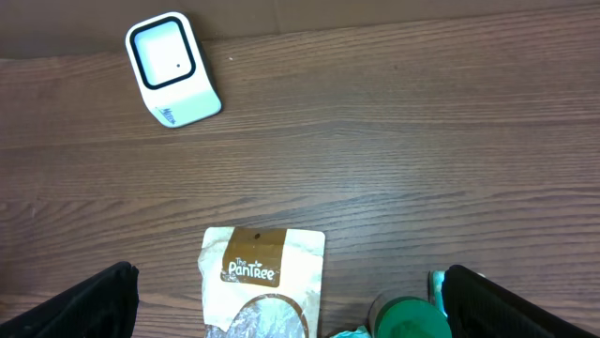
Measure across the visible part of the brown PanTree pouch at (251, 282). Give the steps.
Physical size ≈ 13.2 cm
Edge pixels: (202, 282), (321, 282)
Apparent size = 321 − 202 = 119 px
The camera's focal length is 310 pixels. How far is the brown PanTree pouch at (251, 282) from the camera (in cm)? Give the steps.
Depth = focal length × physical size ÷ apparent size = 310 × 13.2 ÷ 119 = 34.4 cm
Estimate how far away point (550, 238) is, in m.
0.33
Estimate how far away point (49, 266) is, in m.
0.41
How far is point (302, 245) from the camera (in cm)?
33.3
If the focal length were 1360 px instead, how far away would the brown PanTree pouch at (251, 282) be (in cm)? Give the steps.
Depth = focal length × physical size ÷ apparent size = 1360 × 13.2 ÷ 119 = 150.9 cm
